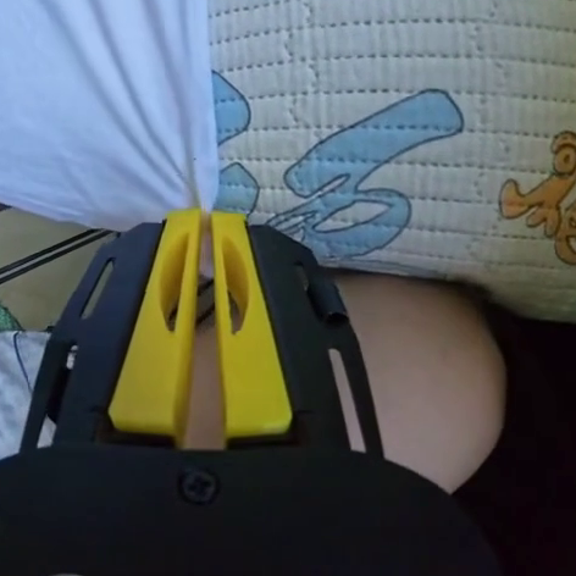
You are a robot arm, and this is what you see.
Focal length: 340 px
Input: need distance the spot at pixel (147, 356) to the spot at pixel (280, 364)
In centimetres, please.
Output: ~2.9 cm
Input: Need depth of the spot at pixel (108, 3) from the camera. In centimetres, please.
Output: I'd estimate 12.0 cm.
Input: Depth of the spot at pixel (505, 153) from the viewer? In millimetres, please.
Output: Roughly 106 mm from the viewpoint.
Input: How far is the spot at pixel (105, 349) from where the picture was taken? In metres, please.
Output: Its depth is about 0.068 m.
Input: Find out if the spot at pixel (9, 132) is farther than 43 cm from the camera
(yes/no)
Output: no
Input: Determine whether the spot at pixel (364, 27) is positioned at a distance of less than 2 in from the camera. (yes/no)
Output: no
